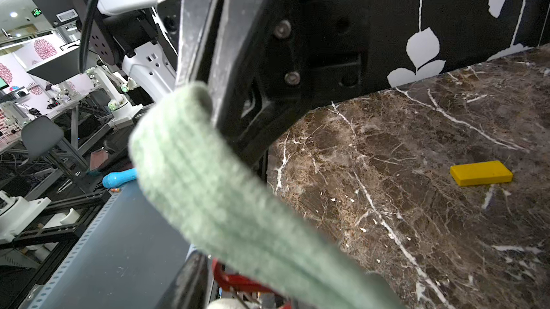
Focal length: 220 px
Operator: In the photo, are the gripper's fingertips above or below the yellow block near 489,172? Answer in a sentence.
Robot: In the photo, the gripper's fingertips are below the yellow block near 489,172.
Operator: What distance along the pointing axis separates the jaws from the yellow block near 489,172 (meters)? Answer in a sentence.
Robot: In the gripper's forward direction, the gap from the tips to the yellow block near 489,172 measures 0.203 m.
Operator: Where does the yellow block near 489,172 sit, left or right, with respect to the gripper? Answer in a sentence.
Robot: To grasp the yellow block near 489,172, the jaws have to slide right.
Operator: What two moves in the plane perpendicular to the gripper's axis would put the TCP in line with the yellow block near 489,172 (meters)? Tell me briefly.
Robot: Move the gripper 0.357 m right and 0.103 m down.
